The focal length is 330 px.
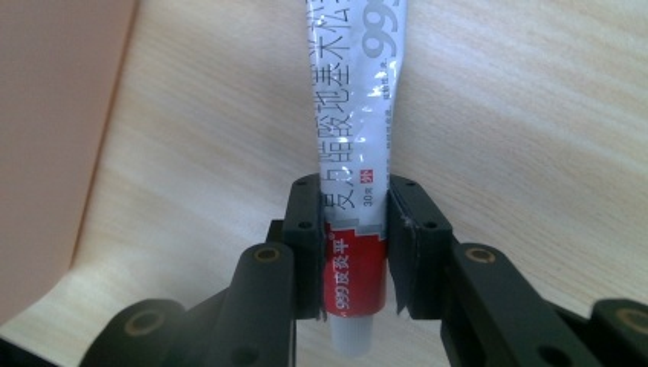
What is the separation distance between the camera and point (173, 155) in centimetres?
12.6

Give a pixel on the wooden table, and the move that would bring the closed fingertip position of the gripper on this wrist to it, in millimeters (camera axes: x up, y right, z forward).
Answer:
(535,115), offset (28, 59, -6)

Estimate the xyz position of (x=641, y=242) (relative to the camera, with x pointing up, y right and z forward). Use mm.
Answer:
(-20, 109, 113)

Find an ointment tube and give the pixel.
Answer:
[359,138]

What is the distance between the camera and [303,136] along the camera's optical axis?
118 mm

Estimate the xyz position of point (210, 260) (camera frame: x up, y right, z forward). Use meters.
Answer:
(-0.032, -0.047, 0.137)

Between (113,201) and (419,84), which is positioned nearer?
(419,84)

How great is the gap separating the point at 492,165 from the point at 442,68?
0.122ft

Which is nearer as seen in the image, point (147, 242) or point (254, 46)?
point (254, 46)

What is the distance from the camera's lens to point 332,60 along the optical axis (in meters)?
0.081

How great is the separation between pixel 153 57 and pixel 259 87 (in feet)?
0.129

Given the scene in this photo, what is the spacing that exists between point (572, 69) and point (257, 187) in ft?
0.361

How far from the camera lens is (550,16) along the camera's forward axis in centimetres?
9.8

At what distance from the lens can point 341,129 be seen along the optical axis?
0.086m

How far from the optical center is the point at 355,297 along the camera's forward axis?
10.2 cm

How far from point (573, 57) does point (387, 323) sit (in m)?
0.112

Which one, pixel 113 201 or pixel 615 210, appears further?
pixel 113 201

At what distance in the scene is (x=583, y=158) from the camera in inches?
4.24

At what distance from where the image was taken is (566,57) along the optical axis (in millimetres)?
100
